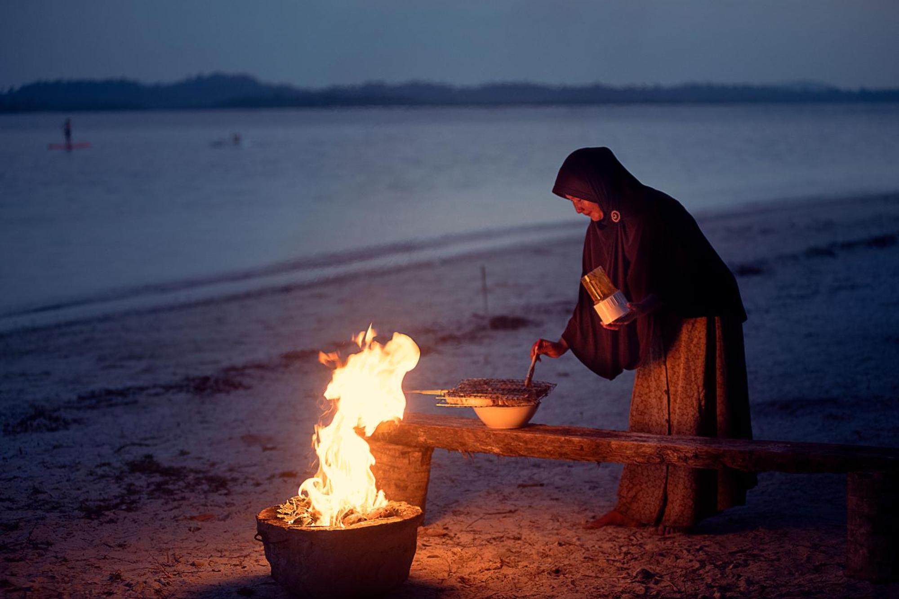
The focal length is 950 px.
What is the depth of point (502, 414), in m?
4.79
